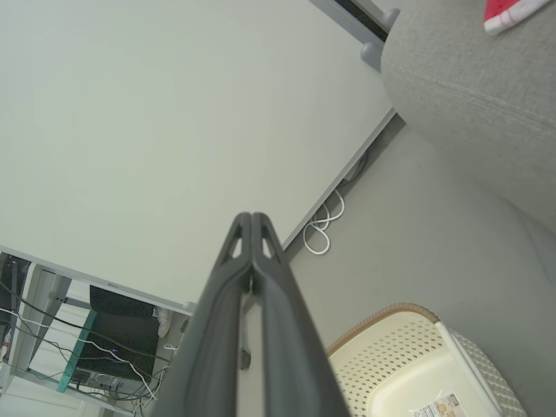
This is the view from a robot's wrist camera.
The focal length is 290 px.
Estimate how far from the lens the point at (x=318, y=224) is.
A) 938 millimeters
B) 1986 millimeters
A

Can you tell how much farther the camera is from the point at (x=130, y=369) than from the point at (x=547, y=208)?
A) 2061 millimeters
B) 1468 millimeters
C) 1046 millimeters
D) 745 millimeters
B

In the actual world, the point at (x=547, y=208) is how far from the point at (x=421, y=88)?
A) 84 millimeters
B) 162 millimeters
B

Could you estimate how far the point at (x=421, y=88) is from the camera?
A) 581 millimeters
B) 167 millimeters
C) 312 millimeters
C

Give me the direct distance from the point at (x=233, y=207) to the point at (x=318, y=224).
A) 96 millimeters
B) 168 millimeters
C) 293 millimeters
C

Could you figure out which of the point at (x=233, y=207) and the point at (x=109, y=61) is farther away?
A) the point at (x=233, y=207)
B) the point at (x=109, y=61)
A

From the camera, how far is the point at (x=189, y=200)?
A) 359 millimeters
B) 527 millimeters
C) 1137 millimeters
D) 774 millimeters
D

